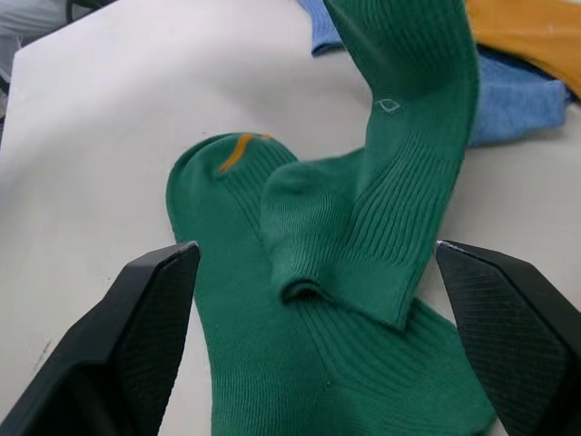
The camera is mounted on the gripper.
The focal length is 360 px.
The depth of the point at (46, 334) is 17.6 centimeters.
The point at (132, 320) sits 6.2 centimeters from the camera.
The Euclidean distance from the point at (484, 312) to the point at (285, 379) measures 7.6 centimeters.
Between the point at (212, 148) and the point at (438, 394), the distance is 17.4 centimeters.
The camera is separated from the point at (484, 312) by 7.8 centimeters.
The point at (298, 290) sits 14.4 centimeters from the camera.
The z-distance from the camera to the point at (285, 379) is 12.7 centimeters.
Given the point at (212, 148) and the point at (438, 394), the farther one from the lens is the point at (212, 148).
